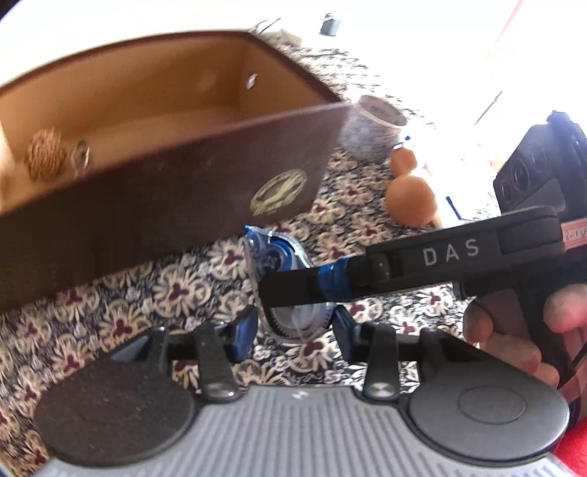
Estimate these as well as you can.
In terms of distance to the camera, between the point at (403, 261) and the point at (292, 159) the larger belongs to the point at (292, 159).
The camera sees the point at (121, 323) at a depth of 6.0 in.
The point at (355, 359) appears at a camera distance of 3.9 in.
The range from the camera to the point at (280, 101) is 9.2 in.
In camera coordinates, the point at (469, 90) has a depth of 45.6 in.
